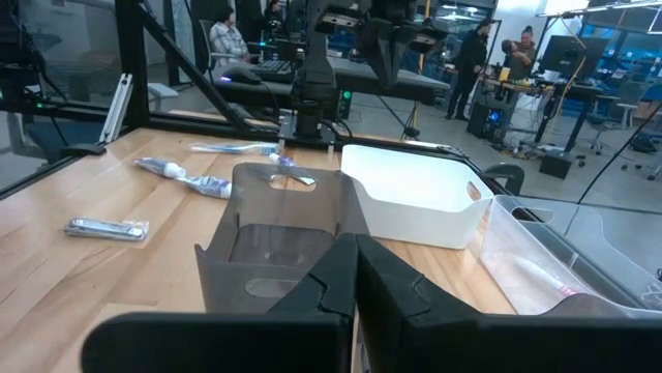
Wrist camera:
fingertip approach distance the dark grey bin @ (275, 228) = 28.6 centimeters
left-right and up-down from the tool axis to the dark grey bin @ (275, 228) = 7.8 centimeters left, 14.3 centimeters down
